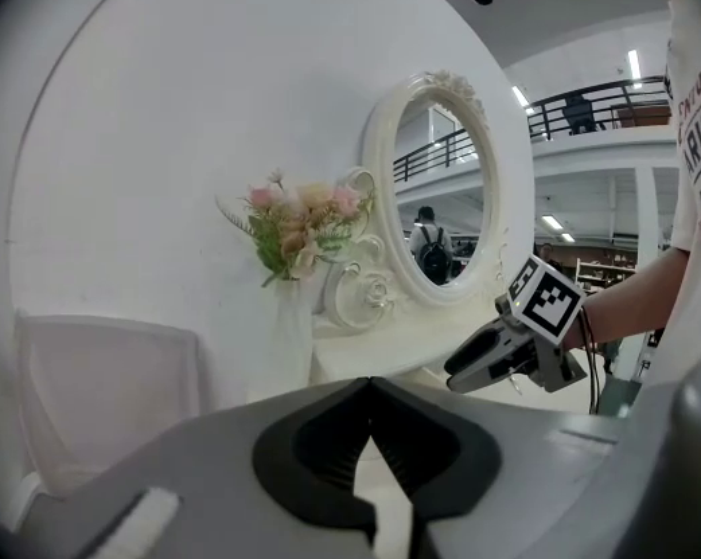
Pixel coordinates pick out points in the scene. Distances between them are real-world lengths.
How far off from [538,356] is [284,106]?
1.807 feet

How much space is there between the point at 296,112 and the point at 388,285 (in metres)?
0.39

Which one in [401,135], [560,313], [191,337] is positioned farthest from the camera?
[401,135]

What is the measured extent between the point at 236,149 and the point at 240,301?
26.3cm

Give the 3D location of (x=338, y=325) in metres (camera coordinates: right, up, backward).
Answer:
(-0.024, -0.088, -0.383)

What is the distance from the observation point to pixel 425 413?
6.5 centimetres

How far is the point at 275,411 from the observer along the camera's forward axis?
0.228ft

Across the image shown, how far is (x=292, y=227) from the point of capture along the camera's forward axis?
0.24 meters

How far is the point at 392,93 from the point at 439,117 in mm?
203

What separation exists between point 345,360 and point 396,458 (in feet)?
0.77

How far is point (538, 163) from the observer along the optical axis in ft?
6.32

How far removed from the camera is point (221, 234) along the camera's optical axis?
1.023ft

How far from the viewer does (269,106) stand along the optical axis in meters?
0.30

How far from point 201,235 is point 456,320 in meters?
0.63

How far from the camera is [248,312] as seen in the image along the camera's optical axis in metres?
0.34

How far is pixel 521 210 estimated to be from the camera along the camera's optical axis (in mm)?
685

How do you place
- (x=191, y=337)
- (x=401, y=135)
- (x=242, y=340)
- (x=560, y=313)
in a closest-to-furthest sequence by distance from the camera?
1. (x=560, y=313)
2. (x=191, y=337)
3. (x=242, y=340)
4. (x=401, y=135)

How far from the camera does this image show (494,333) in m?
0.23

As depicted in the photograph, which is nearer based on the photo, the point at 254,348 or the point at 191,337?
the point at 191,337

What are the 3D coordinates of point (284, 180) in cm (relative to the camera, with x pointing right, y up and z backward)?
(-12.0, 17.6, -34.0)

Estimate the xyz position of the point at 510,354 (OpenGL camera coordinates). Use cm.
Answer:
(17.9, -8.5, -18.1)

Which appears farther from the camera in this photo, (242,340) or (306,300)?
(242,340)

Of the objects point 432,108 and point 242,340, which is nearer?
point 242,340
